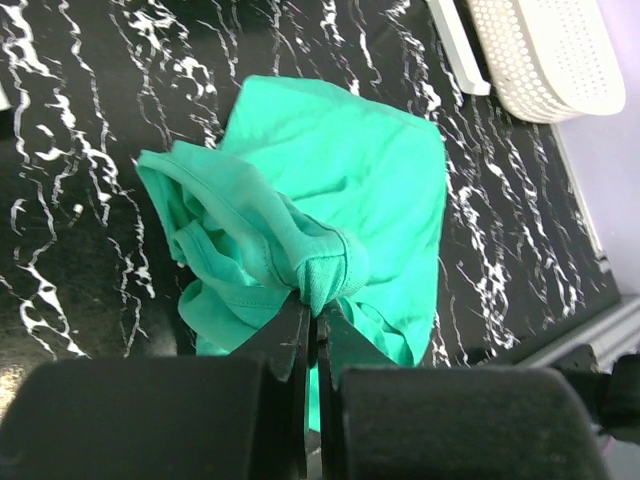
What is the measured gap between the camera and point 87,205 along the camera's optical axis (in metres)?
0.311

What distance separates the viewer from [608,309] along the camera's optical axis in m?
0.625

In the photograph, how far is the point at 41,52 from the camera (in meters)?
0.319

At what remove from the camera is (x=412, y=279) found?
42.8 centimetres

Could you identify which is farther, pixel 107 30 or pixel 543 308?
pixel 543 308

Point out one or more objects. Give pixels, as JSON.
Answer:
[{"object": "white mesh basket", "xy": [545, 51]}]

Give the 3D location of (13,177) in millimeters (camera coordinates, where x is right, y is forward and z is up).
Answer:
(-233, 292, 50)

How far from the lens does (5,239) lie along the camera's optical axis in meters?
0.282

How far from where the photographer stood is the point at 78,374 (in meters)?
0.033

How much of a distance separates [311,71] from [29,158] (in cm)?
28.9

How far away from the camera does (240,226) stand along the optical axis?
146 mm

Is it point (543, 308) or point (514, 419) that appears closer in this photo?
point (514, 419)

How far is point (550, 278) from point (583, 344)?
10.5cm

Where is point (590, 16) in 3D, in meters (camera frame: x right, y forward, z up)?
(0.450, 0.646, 0.380)

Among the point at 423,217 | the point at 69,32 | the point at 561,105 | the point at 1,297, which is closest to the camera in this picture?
the point at 1,297

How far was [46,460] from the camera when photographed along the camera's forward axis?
29 millimetres

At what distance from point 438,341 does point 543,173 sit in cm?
35.2

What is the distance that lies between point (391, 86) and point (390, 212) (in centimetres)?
19.9
